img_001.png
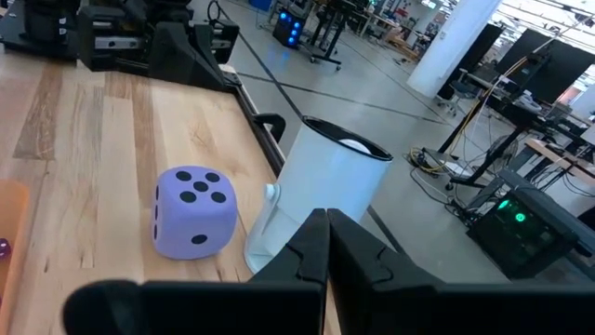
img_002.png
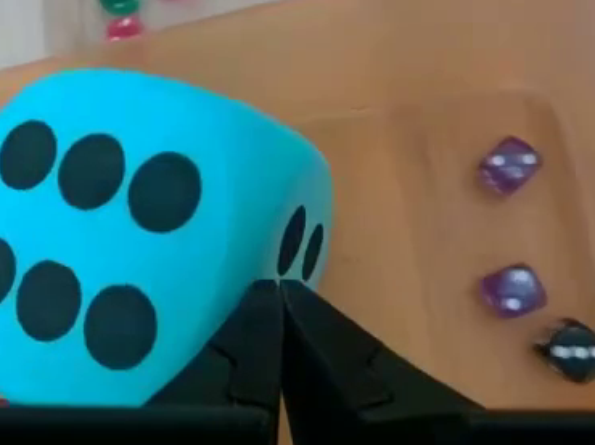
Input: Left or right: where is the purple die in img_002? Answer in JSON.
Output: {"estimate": "right"}
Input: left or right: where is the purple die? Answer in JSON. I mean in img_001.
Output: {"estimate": "left"}
